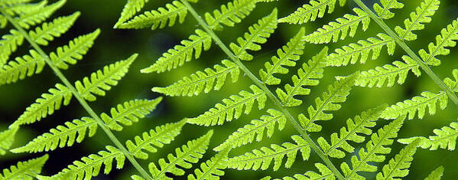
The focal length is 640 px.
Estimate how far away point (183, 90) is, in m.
0.338
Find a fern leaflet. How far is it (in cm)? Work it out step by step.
Pixel: (232, 108)
Edges: (189, 122), (264, 93)
Apparent size = √((264 - 189)² + (122 - 93)²) = 80 px
Real size ≈ 4.3 cm
Depth = focal length × real size / apparent size = 640 × 4.3 / 80 = 34.4 cm
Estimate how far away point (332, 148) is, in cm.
32.8
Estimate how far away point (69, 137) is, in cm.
33.6
